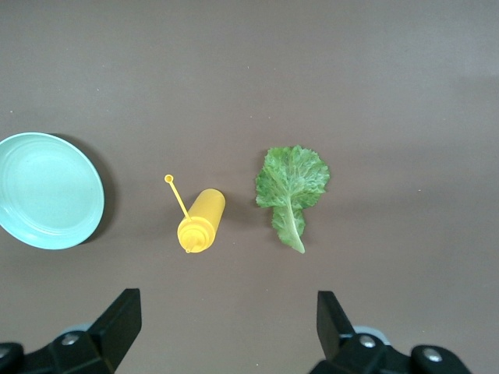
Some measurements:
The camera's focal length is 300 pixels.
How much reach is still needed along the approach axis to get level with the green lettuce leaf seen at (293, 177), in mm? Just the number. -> 325
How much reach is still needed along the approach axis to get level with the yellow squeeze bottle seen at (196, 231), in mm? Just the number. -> 198
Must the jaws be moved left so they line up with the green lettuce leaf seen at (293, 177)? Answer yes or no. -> No
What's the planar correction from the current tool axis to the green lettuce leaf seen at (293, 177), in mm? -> 81 to the right; 40 up
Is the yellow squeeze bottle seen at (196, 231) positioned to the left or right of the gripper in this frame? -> left
